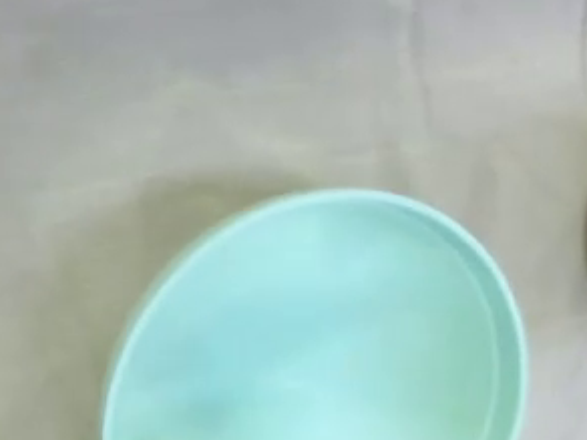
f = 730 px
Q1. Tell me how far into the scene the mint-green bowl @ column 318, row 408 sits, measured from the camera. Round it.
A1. 0.22 m or so.

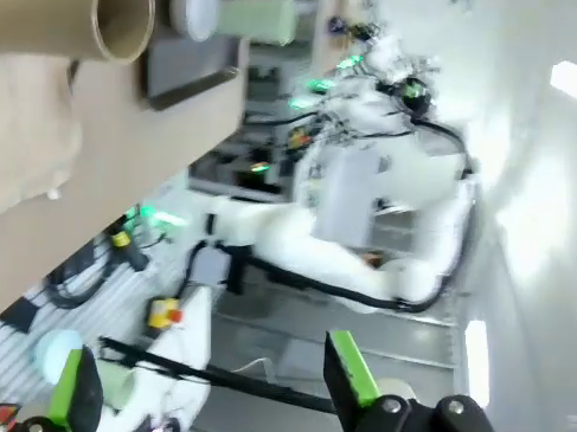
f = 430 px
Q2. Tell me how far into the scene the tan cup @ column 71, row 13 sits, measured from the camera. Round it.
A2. 0.28 m or so.

